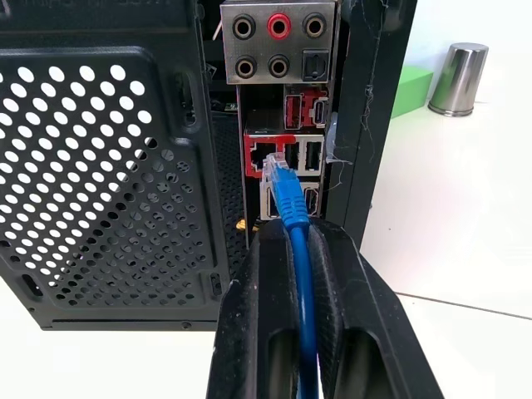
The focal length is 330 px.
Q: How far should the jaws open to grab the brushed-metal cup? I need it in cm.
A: 5.0 cm
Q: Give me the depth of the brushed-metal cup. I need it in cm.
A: 44.1 cm
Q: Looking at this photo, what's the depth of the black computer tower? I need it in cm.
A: 13.3 cm
